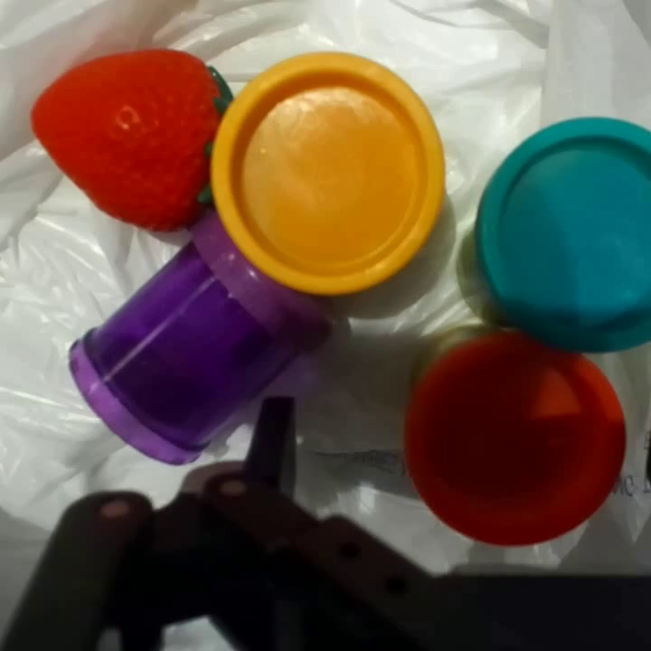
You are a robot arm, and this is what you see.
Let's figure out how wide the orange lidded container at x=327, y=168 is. 50 mm
